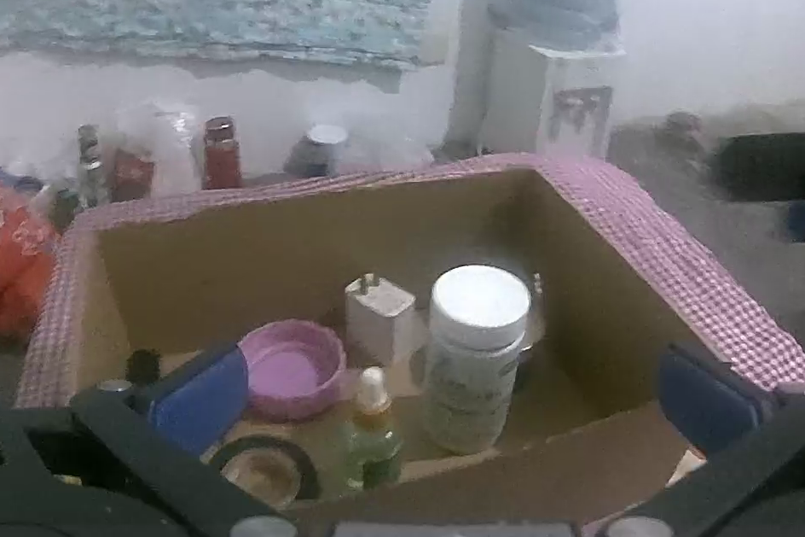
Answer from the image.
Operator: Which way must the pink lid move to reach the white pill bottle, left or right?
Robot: Right
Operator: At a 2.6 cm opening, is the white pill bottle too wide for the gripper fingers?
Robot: Yep
